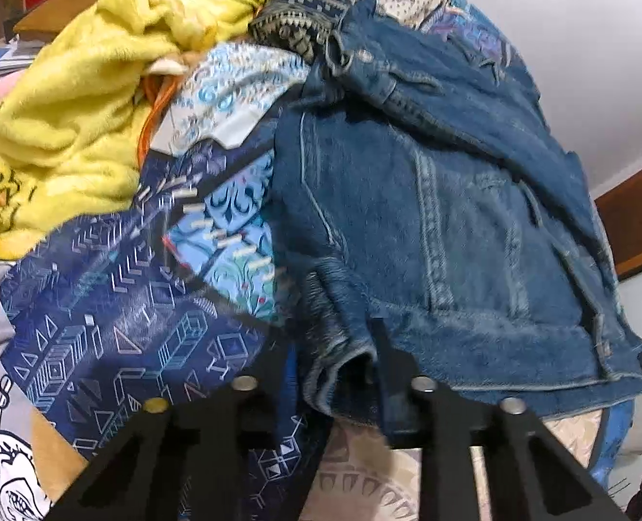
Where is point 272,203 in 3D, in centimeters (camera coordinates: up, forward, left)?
(3.3, 16.9, 2.8)

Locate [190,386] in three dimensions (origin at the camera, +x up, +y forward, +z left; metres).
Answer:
(-0.057, 0.118, 0.060)

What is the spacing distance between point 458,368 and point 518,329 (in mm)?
48

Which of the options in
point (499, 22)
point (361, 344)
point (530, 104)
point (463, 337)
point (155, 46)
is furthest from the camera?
point (499, 22)

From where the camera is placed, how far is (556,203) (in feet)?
0.848

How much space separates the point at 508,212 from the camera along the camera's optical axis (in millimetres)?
197

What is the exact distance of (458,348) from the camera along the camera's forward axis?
12.4 centimetres

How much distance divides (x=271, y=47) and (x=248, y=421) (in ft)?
1.053

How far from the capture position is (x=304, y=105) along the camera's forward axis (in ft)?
0.680

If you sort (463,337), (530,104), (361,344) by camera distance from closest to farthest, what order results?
(361,344) → (463,337) → (530,104)

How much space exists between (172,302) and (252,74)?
212 millimetres

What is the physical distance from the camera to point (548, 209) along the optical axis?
0.253 meters

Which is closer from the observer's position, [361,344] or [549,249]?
[361,344]

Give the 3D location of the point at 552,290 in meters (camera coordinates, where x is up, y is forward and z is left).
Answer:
(-0.021, 0.152, -0.152)

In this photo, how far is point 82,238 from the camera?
16.4 cm

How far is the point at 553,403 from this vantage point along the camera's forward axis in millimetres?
110

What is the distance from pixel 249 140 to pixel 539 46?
172.6 cm

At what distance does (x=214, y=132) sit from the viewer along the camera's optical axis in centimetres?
19.9

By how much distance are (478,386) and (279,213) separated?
0.135 meters

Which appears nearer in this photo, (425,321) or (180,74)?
(425,321)

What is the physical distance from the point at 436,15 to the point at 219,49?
21.28 inches

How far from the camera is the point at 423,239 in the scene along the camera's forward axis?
161mm

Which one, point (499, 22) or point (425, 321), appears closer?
point (425, 321)
